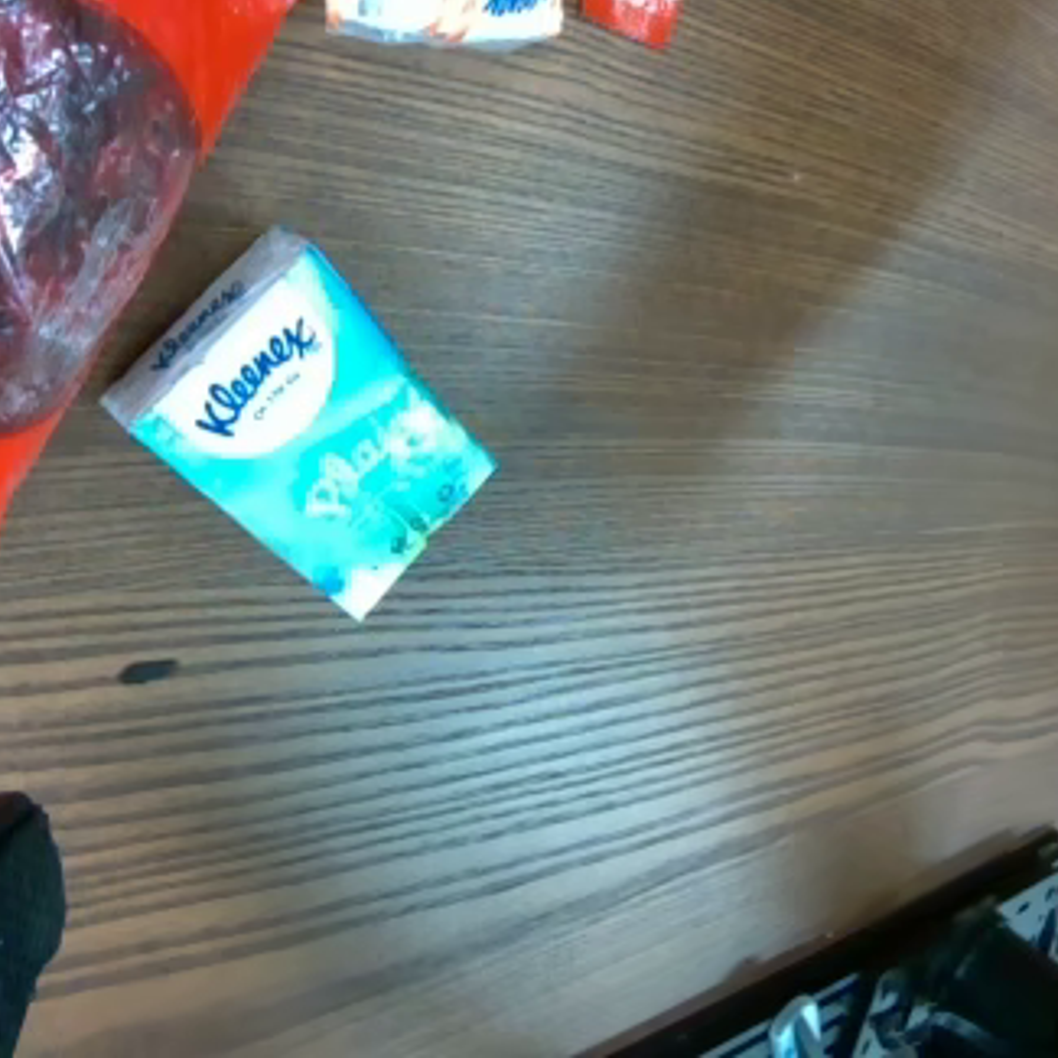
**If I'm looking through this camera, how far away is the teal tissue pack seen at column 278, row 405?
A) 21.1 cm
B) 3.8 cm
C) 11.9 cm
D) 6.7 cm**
A

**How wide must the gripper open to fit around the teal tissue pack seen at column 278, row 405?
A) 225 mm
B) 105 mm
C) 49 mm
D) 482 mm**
C

